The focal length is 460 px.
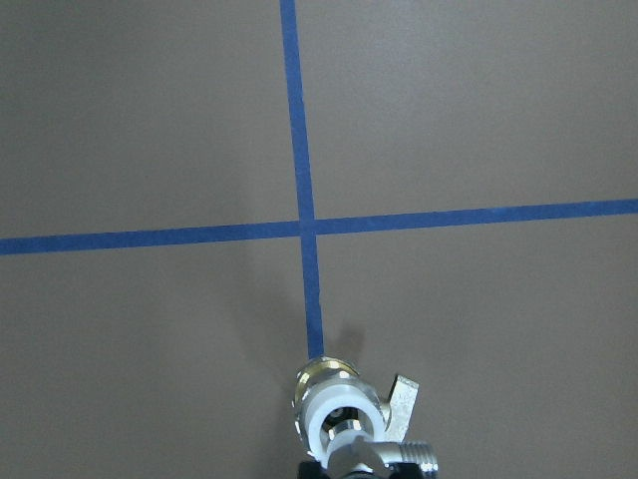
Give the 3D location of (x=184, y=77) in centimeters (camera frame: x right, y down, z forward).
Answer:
(-8.5, -10.2, 29.3)

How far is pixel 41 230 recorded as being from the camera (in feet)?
0.917

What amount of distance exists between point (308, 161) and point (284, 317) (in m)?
0.100

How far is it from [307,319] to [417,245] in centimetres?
8.4

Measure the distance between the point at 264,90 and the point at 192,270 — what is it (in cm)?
12.4

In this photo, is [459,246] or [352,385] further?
[459,246]

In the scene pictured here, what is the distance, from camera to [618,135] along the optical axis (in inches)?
12.25

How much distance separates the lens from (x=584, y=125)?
12.20 inches

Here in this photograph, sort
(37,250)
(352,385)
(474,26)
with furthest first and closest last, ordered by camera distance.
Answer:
(474,26) → (37,250) → (352,385)

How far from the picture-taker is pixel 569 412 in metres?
0.296

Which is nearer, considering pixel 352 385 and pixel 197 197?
pixel 352 385

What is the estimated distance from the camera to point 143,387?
27.8 cm

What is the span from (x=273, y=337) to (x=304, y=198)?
9.0 cm

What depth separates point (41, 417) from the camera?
0.272m

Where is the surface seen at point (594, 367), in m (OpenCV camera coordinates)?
(0.179, 0.085, 0.299)

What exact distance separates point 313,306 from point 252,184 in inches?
3.40

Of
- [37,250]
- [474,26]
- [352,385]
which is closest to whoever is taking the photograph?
[352,385]

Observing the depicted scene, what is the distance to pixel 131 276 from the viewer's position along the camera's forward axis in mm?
282

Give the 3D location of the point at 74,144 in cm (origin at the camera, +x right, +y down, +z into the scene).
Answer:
(-15.2, -5.8, 28.5)

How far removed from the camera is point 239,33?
0.975ft

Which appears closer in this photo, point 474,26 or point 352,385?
point 352,385

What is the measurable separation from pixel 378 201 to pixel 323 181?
0.038 m

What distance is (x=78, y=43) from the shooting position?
0.948 feet
